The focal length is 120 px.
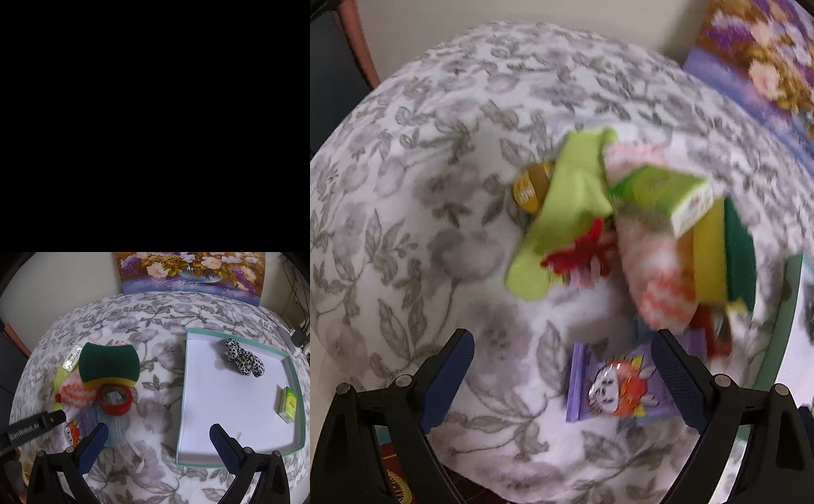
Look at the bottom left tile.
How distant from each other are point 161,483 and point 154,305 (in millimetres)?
431

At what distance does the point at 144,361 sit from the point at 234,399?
0.174m

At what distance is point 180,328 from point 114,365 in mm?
175

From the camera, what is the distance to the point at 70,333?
0.347 m

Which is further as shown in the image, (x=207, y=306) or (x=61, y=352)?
(x=207, y=306)

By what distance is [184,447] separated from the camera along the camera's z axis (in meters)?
0.148

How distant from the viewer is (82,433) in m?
0.144

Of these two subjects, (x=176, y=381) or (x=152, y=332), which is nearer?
(x=176, y=381)

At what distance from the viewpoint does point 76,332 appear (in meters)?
0.337

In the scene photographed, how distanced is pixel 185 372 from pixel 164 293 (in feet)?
1.226

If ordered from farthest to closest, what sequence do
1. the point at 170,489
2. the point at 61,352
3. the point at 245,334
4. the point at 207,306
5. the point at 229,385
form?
the point at 207,306
the point at 61,352
the point at 245,334
the point at 229,385
the point at 170,489

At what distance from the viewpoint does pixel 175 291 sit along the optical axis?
0.379 m

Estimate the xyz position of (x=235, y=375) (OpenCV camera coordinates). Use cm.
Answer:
(14.8, -0.8, 18.8)

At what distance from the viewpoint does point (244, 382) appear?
0.179 m

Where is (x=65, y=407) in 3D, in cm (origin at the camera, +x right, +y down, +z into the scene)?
(-19.3, 5.9, 20.3)

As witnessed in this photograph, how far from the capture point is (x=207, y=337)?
225 mm

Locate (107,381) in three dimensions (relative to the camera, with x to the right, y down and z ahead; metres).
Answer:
(-0.072, 0.004, 0.175)

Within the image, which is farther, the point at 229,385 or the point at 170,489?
the point at 229,385

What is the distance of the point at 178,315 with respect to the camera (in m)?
0.292

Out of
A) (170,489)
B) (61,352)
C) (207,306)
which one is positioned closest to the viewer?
(170,489)

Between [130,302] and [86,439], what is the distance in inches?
17.12

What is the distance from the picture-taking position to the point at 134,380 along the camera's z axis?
0.182m

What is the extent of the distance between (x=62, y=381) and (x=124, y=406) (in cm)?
17.4
